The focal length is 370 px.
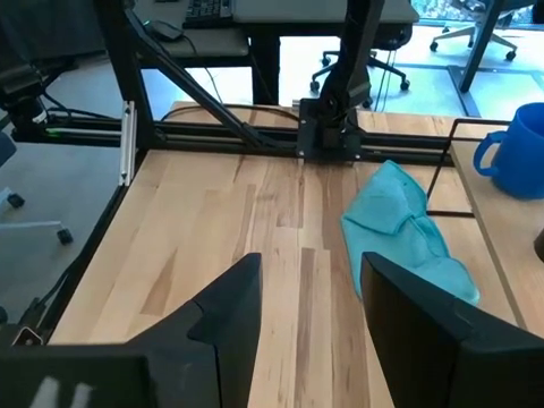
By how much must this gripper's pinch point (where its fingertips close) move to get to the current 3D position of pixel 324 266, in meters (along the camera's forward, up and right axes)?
(0.447, -0.077, 0.067)

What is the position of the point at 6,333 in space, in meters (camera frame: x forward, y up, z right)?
(0.422, -0.148, -0.303)

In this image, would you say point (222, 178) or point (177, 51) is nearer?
point (222, 178)

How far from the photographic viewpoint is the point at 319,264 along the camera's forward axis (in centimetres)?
55.9

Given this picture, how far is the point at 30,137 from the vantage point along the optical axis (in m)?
0.77

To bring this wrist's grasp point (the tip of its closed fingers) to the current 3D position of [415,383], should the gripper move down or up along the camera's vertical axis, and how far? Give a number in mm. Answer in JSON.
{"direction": "down", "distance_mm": 17}

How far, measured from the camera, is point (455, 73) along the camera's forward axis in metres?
2.91

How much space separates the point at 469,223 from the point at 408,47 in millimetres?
3166

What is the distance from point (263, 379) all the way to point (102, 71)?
2.98 m

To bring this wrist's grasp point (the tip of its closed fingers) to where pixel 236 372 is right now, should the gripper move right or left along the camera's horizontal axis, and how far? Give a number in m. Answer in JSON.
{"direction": "left", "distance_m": 0.020}

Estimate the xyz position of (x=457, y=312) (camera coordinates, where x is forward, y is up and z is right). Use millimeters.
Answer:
(67, -20, 34)

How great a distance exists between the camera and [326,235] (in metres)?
0.60

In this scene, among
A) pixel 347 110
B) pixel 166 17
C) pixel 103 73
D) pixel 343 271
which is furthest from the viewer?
pixel 103 73

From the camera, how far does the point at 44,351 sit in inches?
1.39

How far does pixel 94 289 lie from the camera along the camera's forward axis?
0.53 metres

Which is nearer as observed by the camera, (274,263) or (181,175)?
(274,263)

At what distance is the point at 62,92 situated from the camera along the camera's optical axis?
8.552ft

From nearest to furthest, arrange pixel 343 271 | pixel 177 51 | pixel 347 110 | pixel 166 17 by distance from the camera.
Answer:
pixel 343 271 < pixel 347 110 < pixel 177 51 < pixel 166 17

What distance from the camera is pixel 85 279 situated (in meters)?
0.54

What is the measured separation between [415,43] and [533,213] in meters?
3.42

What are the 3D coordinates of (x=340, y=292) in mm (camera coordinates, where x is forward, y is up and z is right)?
(524, -128, 99)

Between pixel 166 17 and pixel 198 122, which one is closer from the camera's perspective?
pixel 198 122

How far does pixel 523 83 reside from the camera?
2.77 m

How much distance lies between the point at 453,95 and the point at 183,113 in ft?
8.03

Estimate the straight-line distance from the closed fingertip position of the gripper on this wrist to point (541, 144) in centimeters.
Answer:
40.4

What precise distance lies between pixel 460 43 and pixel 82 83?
325.2 centimetres

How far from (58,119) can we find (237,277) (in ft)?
2.79
